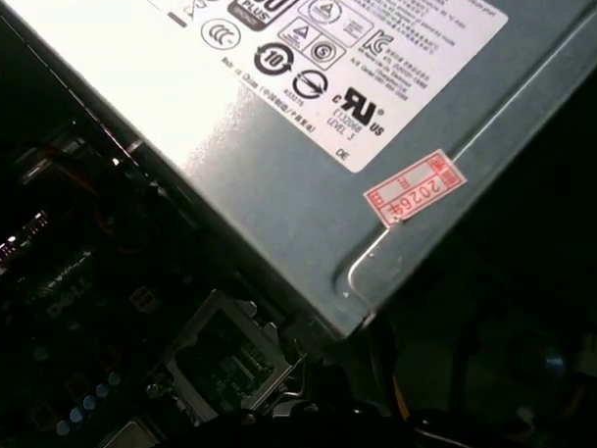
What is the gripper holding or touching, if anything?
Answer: No gripper can be clearly seen, so it isn't possible to tell whether it is holding or touching anything.
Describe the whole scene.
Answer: A grey metal box with a large white label and a small red-and-white sticker fills the upper part of the view. Below and to the left, a dark circuit board with a square metal-framed socket is dimly visible. The surroundings are mostly in deep shadow.
Along the viewing direction, how far away is the point at (156, 191)? Tell me briefly.
Answer: It's roughly 0.215 m from the lens.
Camera-to-grey power supply at (314, 140) range? Tell me briefly.
Answer: 0.063 m.
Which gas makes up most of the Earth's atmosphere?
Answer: Nitrogen
How big is the depth gap between the point at (98, 238) and the point at (481, 40)? Tell me briefly.
Answer: I'd say 0.138 m.
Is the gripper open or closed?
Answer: It can't be told from this photo, because no gripper jaws can be clearly made out.
